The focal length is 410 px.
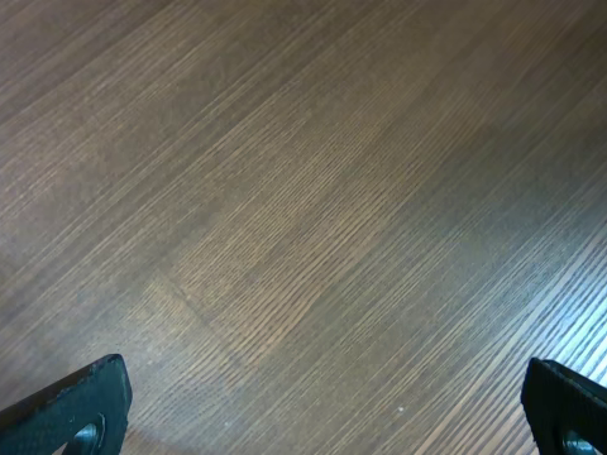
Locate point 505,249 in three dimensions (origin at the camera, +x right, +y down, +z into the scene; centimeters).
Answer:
(15.2, 1.7, 29.6)

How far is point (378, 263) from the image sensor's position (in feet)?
0.984

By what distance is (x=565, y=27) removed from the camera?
0.326 metres

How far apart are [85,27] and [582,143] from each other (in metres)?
0.414

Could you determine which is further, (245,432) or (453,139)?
(453,139)

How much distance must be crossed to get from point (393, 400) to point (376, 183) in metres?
0.157

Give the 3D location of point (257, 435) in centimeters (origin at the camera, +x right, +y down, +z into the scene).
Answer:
(-3.1, 14.2, 28.3)

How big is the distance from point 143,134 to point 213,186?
70 millimetres

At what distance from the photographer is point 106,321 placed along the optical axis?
0.303 meters

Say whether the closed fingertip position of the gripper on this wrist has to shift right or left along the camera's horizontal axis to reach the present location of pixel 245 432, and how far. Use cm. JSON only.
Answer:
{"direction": "left", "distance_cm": 4.6}

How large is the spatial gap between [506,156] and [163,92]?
10.85 inches

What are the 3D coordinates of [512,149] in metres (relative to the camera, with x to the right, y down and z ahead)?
(0.165, -0.061, 0.309)

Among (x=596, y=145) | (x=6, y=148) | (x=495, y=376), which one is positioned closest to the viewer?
(x=495, y=376)

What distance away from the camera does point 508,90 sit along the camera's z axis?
0.318 metres

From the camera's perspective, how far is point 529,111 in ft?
1.031

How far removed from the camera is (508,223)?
29.9 centimetres

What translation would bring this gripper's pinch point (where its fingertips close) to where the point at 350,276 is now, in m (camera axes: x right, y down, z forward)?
(0.028, 0.001, 0.205)

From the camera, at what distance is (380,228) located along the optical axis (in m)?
0.305

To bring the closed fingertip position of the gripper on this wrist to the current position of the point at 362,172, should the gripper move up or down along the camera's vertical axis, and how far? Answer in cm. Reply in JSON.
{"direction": "up", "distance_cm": 7.7}

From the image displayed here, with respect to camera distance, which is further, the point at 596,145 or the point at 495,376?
the point at 596,145

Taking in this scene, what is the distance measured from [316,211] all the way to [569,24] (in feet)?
0.880

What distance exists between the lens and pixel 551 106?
12.35 inches

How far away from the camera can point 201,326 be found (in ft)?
0.981

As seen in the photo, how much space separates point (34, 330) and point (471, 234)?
32.3 cm

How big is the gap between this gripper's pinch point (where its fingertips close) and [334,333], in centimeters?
20.3

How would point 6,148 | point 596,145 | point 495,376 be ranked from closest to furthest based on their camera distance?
point 495,376
point 596,145
point 6,148
